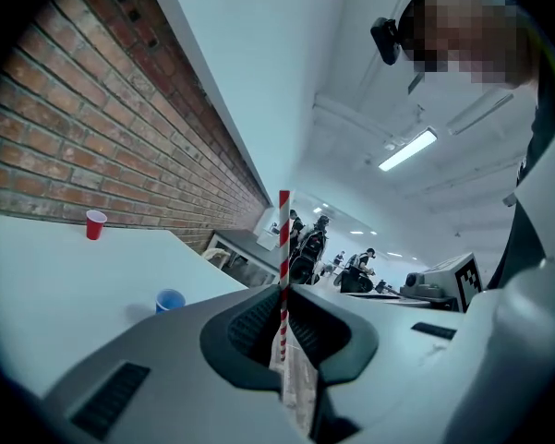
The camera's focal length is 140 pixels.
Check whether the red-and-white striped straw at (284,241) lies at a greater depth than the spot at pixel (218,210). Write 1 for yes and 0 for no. 0
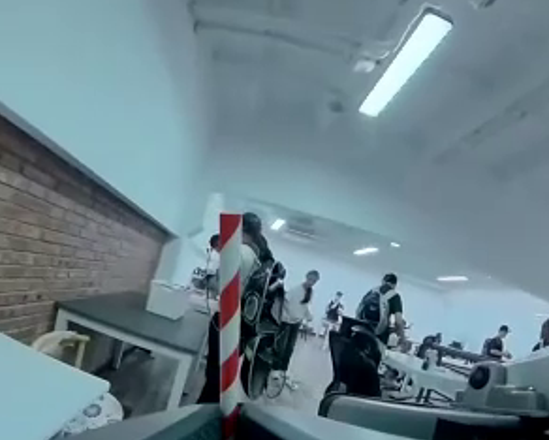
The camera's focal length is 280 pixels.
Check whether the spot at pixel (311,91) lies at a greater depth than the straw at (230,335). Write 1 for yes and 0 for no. 1
